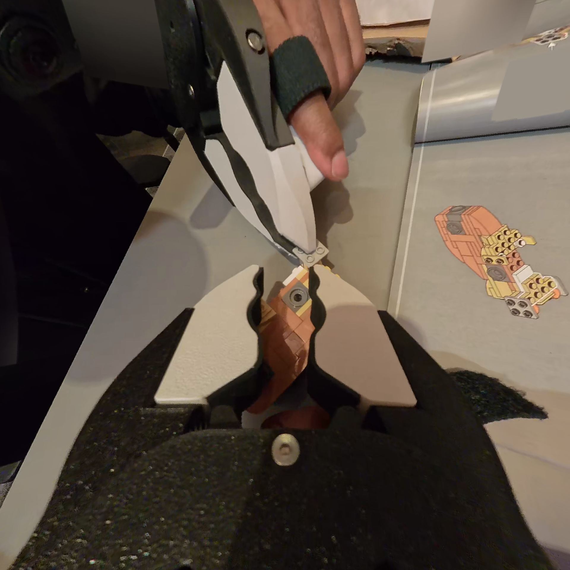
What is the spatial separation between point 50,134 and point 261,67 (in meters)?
0.26

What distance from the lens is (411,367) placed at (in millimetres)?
72

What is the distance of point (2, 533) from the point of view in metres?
0.18

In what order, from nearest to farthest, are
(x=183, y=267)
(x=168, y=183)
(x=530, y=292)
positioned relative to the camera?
(x=530, y=292) < (x=183, y=267) < (x=168, y=183)

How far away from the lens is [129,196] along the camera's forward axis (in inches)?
11.58

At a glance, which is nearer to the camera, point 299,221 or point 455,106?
point 299,221

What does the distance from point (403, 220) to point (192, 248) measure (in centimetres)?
18.1

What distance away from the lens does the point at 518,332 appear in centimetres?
11.8

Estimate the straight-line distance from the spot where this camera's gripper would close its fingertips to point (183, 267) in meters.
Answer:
0.12

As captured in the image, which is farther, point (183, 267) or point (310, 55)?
point (183, 267)

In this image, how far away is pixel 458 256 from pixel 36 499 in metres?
0.34

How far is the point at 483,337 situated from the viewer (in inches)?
4.80

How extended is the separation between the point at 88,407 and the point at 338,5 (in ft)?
1.06

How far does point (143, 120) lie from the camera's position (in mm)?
317

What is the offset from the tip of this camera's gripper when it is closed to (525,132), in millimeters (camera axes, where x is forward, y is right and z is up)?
(10, 155, 89)

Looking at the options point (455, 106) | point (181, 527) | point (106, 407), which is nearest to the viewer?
point (181, 527)

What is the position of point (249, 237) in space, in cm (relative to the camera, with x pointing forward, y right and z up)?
(20.9, -3.1, 4.2)

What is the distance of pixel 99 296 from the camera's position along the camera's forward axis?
0.837 feet

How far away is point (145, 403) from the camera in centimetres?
6.1

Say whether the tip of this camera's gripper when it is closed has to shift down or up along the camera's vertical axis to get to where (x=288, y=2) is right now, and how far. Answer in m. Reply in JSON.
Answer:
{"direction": "up", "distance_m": 0.123}

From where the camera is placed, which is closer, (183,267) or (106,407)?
(106,407)

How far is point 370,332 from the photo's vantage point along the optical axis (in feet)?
0.28

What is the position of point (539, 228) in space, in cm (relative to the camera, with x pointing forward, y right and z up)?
(13.2, 14.0, 3.1)

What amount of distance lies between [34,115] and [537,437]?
1.349 ft

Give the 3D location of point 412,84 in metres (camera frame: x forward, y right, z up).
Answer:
(0.211, 0.113, 0.177)

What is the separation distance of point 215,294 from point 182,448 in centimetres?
6.0

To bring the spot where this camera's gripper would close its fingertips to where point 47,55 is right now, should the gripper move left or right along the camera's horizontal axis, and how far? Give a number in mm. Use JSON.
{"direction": "left", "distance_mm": 102}
